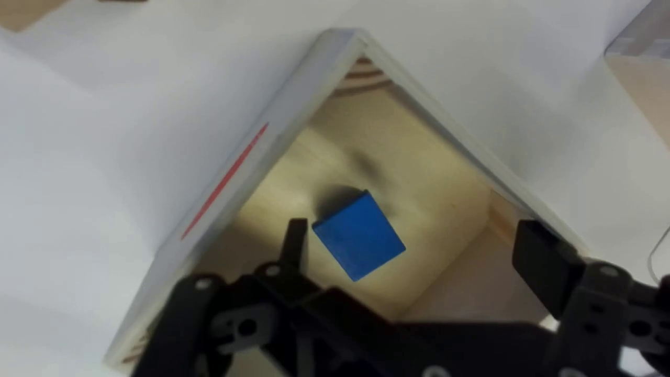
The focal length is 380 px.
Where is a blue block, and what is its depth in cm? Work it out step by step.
Position in the image: (360, 236)
Opposite edges: (332, 255), (387, 219)
Size in the image = √((387 − 332)² + (255 − 219)²) = 66 px
True size ≈ 3.0 cm
Distance from the camera = focal length × true size ÷ size in the image = 380 × 3.0 ÷ 66 = 17.3 cm
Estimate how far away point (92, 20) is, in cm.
14.2
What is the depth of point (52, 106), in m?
0.151
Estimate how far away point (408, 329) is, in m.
0.089
